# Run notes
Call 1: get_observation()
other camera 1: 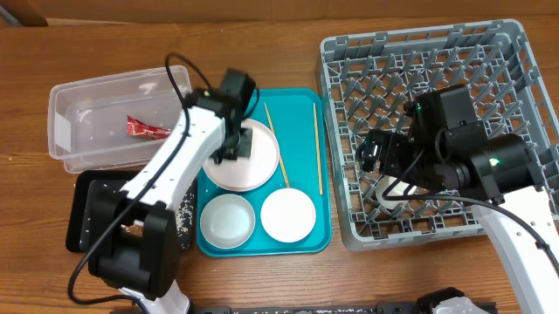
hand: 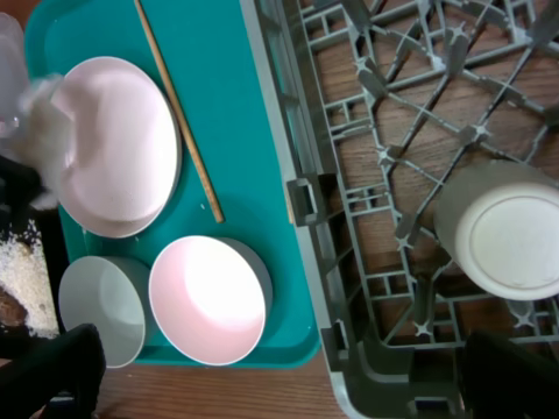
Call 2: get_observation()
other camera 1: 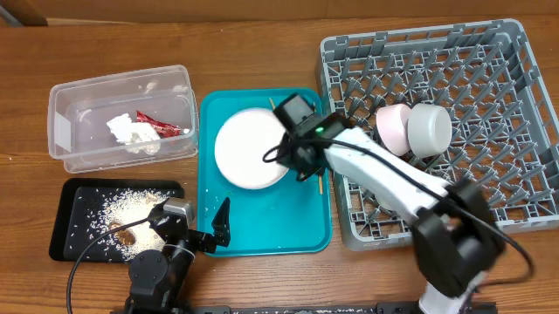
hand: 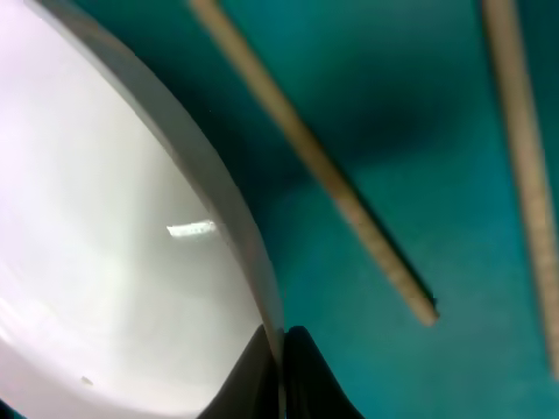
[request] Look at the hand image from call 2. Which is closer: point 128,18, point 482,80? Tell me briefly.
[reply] That's point 482,80.
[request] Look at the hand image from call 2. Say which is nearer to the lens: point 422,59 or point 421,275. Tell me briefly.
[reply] Point 422,59 is the nearer one.
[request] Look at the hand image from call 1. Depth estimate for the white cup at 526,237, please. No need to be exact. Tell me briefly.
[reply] It's 0.17 m away.
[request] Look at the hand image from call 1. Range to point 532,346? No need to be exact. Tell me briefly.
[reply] Its depth is about 0.26 m.
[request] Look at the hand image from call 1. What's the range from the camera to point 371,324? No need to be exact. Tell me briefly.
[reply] Maybe 0.31 m.
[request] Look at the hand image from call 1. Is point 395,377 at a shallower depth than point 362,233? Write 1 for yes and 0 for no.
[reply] 1
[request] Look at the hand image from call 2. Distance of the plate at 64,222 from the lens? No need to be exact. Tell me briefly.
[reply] 0.14 m or so.
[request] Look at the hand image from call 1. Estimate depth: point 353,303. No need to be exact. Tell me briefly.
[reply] It's roughly 0.30 m from the lens.
